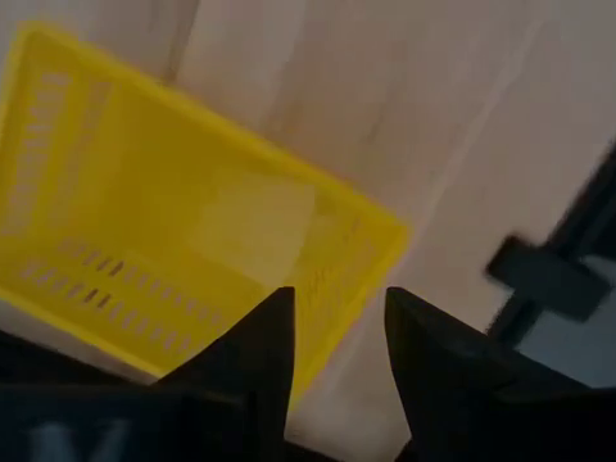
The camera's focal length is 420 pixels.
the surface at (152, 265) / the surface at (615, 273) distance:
257 millimeters.
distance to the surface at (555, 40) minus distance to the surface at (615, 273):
-37 millimeters.
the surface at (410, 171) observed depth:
211 millimeters.
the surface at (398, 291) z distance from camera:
100 millimeters.
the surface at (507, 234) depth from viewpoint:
221 millimeters.
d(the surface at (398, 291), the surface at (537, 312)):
174 millimeters.
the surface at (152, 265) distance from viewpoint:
232 millimeters.
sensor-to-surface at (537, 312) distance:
233 millimeters.
